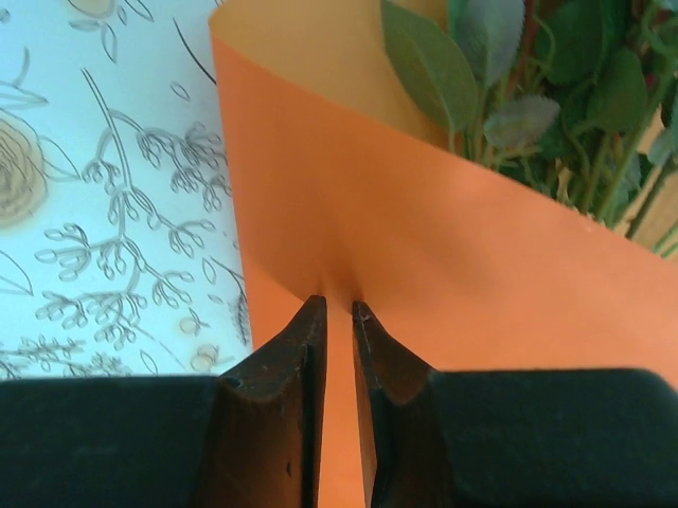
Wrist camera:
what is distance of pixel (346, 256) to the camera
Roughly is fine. About 15 cm.
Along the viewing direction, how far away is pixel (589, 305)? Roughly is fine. About 18 cm.
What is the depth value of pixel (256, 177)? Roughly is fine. About 15 cm.
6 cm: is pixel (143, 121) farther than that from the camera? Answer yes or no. Yes.
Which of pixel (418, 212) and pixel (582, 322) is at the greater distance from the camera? Pixel (582, 322).
